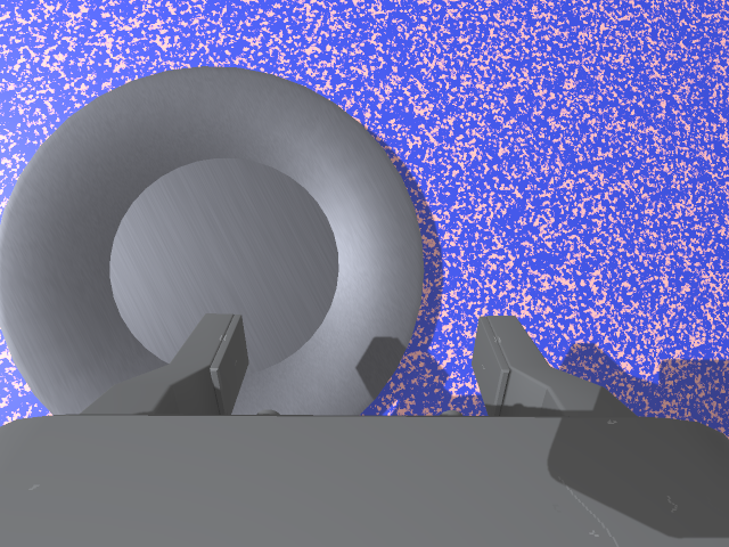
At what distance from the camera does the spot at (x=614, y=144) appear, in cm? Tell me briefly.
The spot at (x=614, y=144) has a depth from the camera of 25.4cm.

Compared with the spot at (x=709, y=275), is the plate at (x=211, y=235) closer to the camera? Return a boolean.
True

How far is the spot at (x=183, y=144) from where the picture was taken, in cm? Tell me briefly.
The spot at (x=183, y=144) is at a depth of 20.7cm.

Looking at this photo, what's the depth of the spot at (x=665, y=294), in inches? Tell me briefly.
The estimated depth of the spot at (x=665, y=294) from the camera is 9.8in.

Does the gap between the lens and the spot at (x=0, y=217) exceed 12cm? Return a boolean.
True

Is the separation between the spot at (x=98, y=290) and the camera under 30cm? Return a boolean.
True

